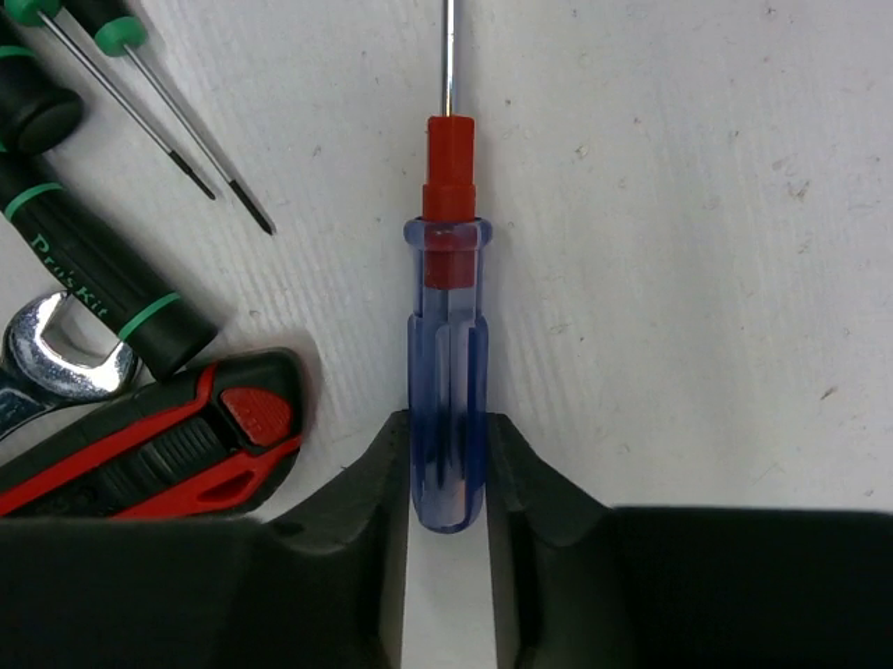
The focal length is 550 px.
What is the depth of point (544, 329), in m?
0.143
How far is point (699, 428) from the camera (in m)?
0.154
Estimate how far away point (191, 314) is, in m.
0.128
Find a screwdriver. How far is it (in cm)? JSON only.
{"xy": [448, 237], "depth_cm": 12.1}
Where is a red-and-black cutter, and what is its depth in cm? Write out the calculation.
Location: (203, 442)
Edge pixels: (27, 452), (302, 426)
Apparent size = √((302 − 27)² + (452 − 426)²) = 276 px
Actual size ≈ 6.9 cm
Depth = focal length × actual size ÷ apparent size = 550 × 6.9 ÷ 276 = 13.8 cm
